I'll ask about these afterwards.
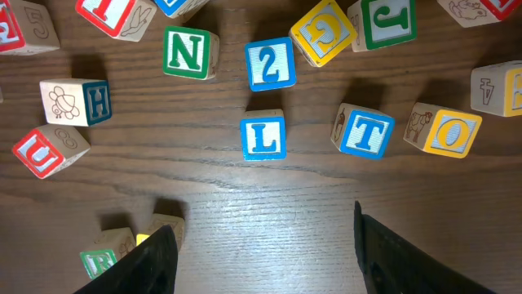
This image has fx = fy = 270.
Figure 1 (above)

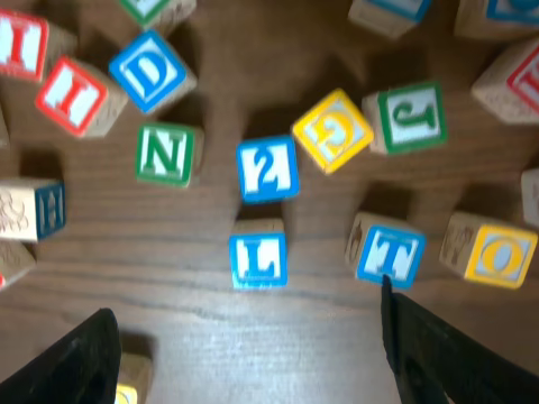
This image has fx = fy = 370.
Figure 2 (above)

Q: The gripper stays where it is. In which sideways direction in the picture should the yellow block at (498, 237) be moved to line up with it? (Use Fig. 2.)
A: left
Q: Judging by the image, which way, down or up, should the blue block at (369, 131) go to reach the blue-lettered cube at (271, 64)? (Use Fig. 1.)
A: up
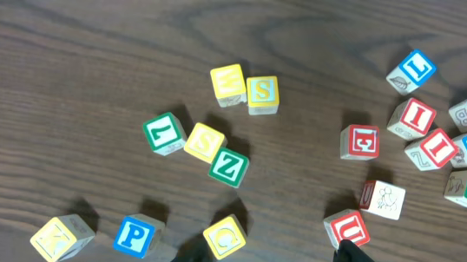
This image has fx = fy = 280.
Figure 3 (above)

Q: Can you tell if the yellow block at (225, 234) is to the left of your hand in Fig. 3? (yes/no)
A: yes
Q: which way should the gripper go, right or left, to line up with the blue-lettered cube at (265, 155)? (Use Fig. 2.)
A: right
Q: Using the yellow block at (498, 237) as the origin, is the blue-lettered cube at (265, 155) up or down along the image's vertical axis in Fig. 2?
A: up
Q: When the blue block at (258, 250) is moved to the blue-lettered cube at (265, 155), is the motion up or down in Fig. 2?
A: up
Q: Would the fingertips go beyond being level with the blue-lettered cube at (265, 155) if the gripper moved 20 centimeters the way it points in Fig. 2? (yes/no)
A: yes
